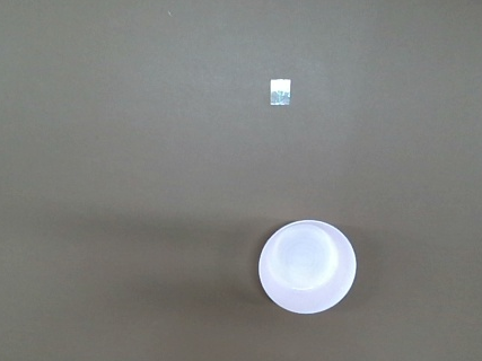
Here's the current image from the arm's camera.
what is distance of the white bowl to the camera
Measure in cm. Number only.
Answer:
58.0
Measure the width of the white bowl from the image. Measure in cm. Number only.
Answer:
12.6
